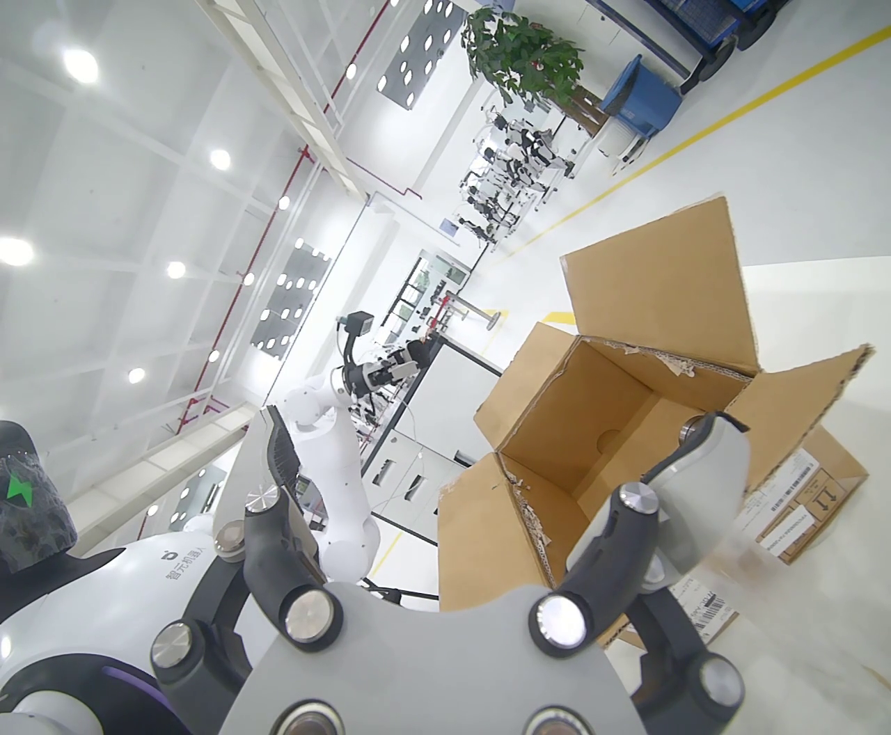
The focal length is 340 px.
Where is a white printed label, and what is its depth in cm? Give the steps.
Location: (799, 519)
Edges: (768, 550), (809, 512)
Size in the image = √((809 − 768)² + (550 − 512)²) = 56 px
Real size ≈ 4.8 cm
Distance from the camera = focal length × real size ÷ size in the image = 340 × 4.8 ÷ 56 = 29.1 cm
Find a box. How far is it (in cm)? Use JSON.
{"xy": [582, 414], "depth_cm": 53.6}
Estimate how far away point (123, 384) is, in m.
3.200
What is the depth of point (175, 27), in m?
2.146
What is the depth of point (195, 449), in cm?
412.2
